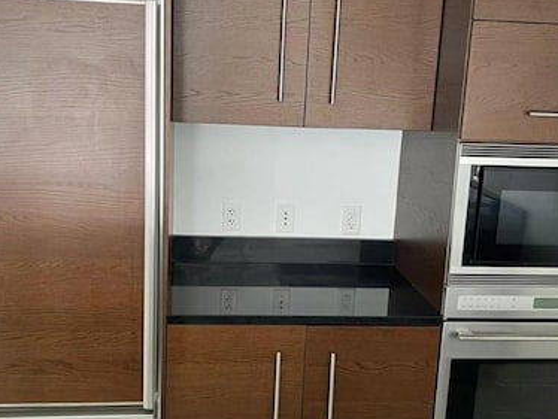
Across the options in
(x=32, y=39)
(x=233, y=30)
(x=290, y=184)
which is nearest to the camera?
(x=32, y=39)

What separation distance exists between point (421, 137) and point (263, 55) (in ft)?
1.90

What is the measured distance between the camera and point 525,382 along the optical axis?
1.86 meters

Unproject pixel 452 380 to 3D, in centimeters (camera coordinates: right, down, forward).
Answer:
(51, 51, 183)

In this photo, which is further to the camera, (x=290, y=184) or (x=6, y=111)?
(x=290, y=184)

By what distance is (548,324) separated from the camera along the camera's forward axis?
182 centimetres

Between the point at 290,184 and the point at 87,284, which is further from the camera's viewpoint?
the point at 290,184

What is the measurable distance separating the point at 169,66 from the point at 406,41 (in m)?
0.73

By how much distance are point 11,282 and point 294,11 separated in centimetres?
109

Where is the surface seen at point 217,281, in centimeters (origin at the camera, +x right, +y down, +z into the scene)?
(-20, 24, 205)

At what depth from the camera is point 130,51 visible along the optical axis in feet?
5.16

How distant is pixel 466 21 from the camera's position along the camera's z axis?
1.71 m

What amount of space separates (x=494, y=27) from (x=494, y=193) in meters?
0.45

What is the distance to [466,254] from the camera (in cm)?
178

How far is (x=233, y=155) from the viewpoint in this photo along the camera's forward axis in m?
2.19

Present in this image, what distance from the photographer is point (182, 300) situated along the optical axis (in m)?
1.87

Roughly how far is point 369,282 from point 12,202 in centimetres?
114

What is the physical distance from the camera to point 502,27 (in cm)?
169

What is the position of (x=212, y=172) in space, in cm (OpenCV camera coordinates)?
(-23, -13, 219)

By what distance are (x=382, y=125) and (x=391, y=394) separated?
2.64ft

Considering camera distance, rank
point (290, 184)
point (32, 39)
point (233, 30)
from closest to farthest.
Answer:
point (32, 39)
point (233, 30)
point (290, 184)

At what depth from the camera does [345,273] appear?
219cm
